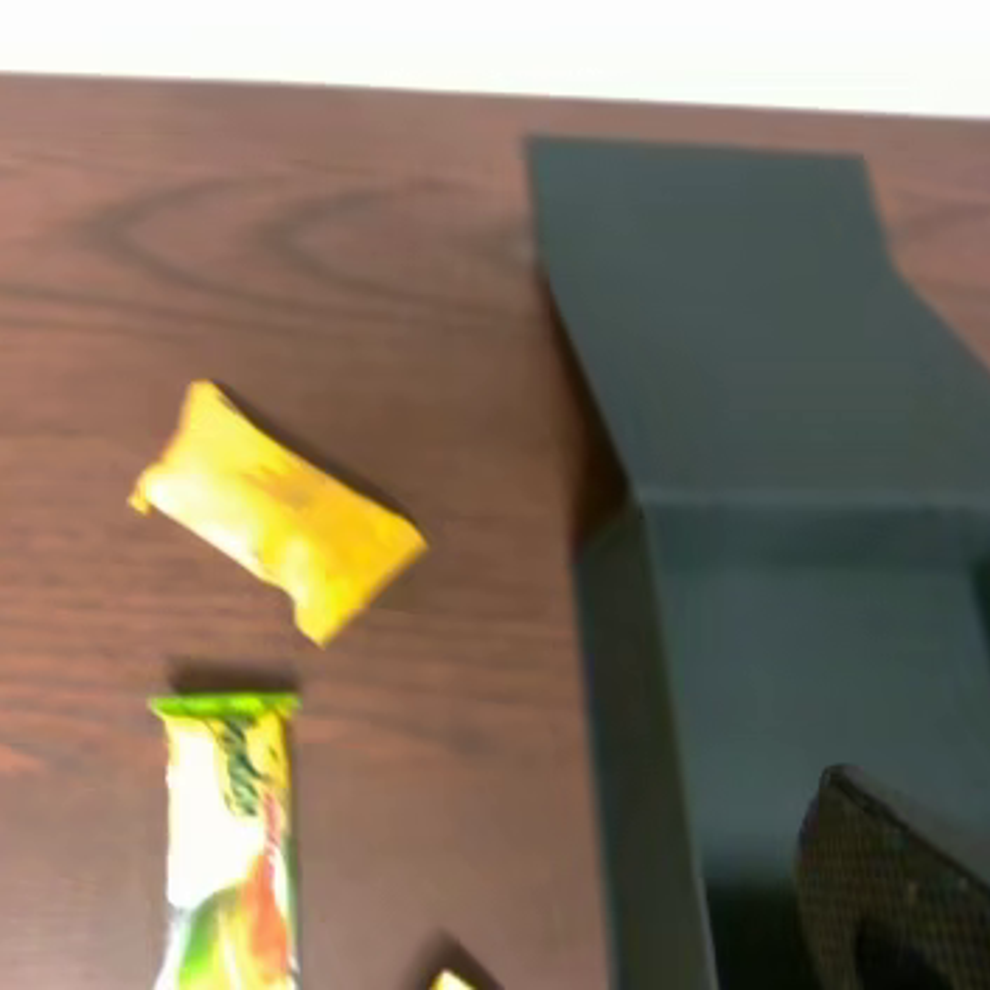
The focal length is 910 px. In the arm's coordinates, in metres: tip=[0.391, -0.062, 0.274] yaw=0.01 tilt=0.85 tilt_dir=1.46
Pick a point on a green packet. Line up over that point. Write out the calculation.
Green packet: pixel (231, 873)
Spot straight below the gripper: (282, 843)
Gap right in the picture ≈ -0.018 m
Gap up in the picture ≈ -0.010 m
Picture right, in the arm's axes = (cos(yaw), sin(yaw)) = (cos(0.01), sin(0.01)) = (1.000, 0.010)
Picture up, in the arm's axes = (-sin(yaw), cos(yaw)) = (-0.010, 1.000)
Move = gap right * picture right + gap up * picture up = -0.018 * (1.000, 0.010) + (-0.010) * (-0.010, 1.000) = (-0.018, -0.010) m
Target = tip + move = (0.391, -0.062) + (-0.018, -0.010) = (0.373, -0.072) m
Distance to move = sqrt((-0.018)^2 + (-0.010)^2) = 0.021 m
Lined up before the move (within 0.02 m)? 0.021 >= 0.02, so no
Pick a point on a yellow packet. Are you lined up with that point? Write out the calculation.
Yellow packet: pixel (262, 503)
Spot straight below the gripper: (282, 843)
Gap right in the picture ≈ -0.014 m
Gap up in the picture ≈ 0.129 m
Picture right, in the arm's axes = (cos(yaw), sin(yaw)) = (cos(0.01), sin(0.01)) = (1.000, 0.010)
Picture up, in the arm's axes = (-sin(yaw), cos(yaw)) = (-0.010, 1.000)
Move = gap right * picture right + gap up * picture up = -0.014 * (1.000, 0.010) + 0.129 * (-0.010, 1.000) = (-0.015, 0.129) m
Target = tip + move = (0.391, -0.062) + (-0.015, 0.129) = (0.376, 0.067) m
Distance to move = sqrt((-0.015)^2 + 0.129^2) = 0.130 m
Lined up (within 0.02 m)? 0.130 >= 0.02, so no
